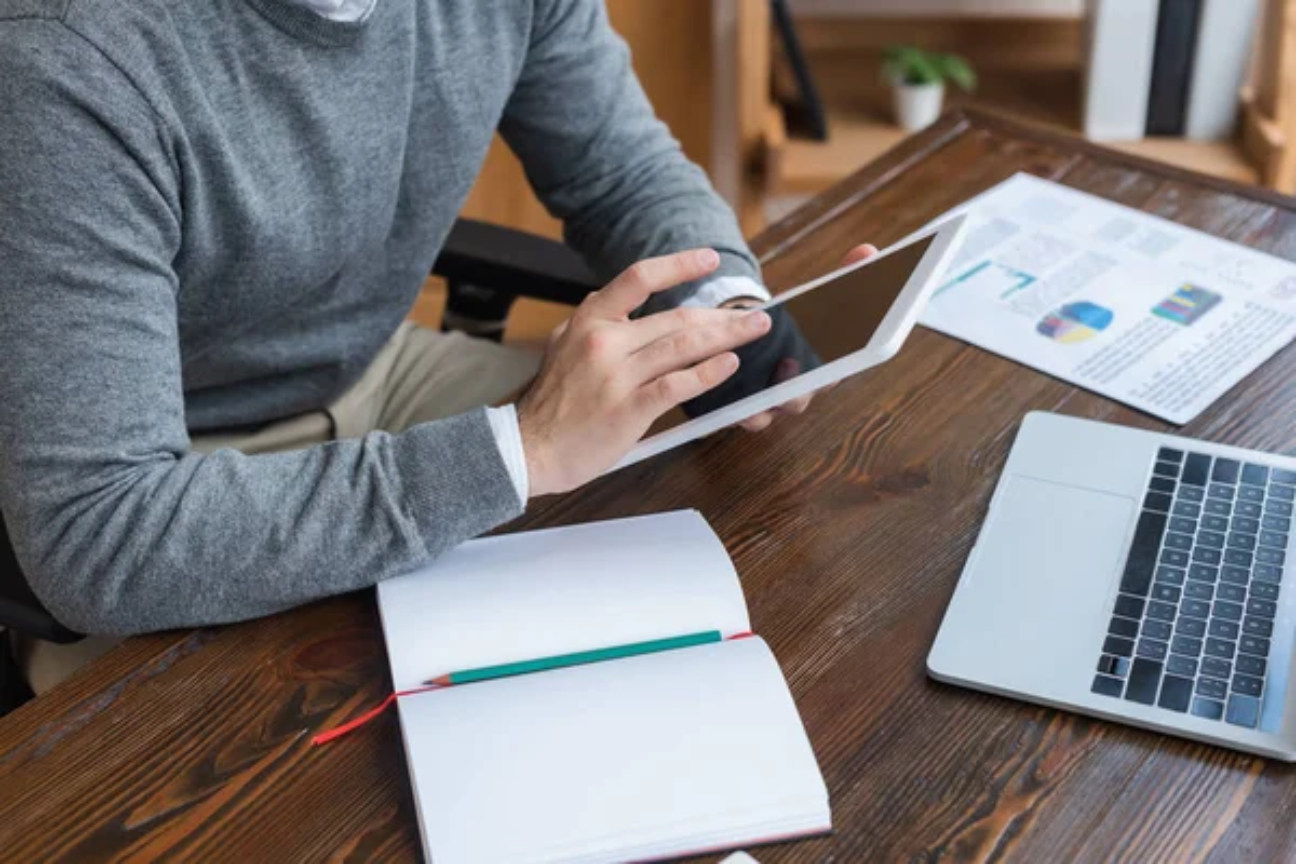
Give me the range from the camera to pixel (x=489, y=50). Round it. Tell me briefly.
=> Seen from the camera, pixel (x=489, y=50) lies at a depth of 1.6 metres.
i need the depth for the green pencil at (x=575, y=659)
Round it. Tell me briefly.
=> The green pencil at (x=575, y=659) appears at a camera distance of 1.2 metres.
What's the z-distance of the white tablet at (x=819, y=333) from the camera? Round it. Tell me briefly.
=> Seen from the camera, the white tablet at (x=819, y=333) lies at a depth of 1.4 metres.
